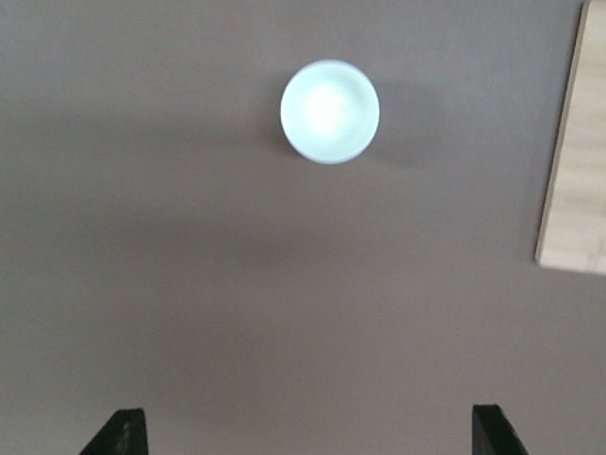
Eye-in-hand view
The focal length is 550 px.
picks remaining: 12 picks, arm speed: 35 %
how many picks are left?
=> There are 12 picks remaining.
Say whether point (157, 130) is located less than 0.8 m from the camera that shot this. True or false?
=> True.
Need the camera-distance difference: point (191, 301) minus point (558, 144).
=> Roughly 0.083 m farther from the camera.
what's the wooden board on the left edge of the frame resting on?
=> The wooden board is at the right edge, not the left, and it appears to rest on the plain flat surface.
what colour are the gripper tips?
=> The gripper tips are black.
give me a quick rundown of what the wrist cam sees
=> A round white object, maybe a bowl or cup, sits on a plain grey-brown surface near the top of the view. Part of a light wooden board shows at the right edge. Two dark gripper fingertips poke in along the bottom.
Tell me the distance from the viewpoint to point (251, 114).
=> About 0.510 m.
How far from the camera would you say the cutting board at pixel (598, 156) is?
=> About 0.466 m.
